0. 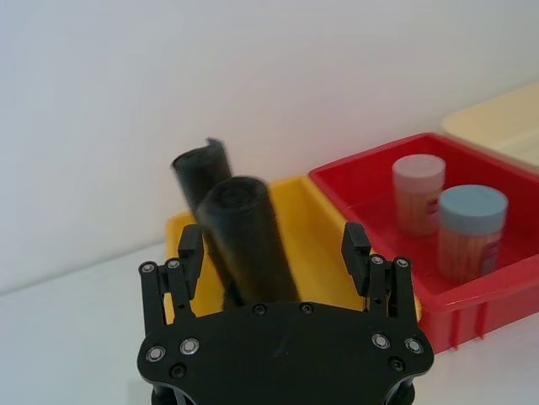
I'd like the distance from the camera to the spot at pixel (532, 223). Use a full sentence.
The range from the camera to the spot at pixel (532, 223) is 34.8 centimetres.
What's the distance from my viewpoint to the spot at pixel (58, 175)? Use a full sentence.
Looking through the camera, the spot at pixel (58, 175) is about 42.1 centimetres away.
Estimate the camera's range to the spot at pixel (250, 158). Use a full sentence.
The estimated depth of the spot at pixel (250, 158) from the camera is 47.8 centimetres.
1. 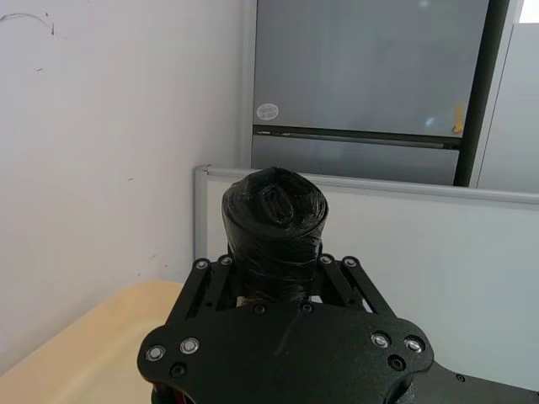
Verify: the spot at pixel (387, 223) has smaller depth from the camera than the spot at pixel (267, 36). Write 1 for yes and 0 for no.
1
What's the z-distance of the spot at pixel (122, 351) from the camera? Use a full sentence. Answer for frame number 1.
The distance from the camera to the spot at pixel (122, 351) comes out to 50.0 centimetres.
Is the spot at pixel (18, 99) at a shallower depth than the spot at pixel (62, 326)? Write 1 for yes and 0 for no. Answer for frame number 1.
1
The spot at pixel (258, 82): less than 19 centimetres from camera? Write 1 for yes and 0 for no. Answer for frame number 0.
0
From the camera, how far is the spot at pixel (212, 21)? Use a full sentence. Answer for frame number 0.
The estimated depth of the spot at pixel (212, 21) from the camera is 37.7 centimetres.
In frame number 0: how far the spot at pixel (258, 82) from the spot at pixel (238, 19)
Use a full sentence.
The vector from the spot at pixel (258, 82) to the spot at pixel (238, 19) has a length of 7.5 centimetres.
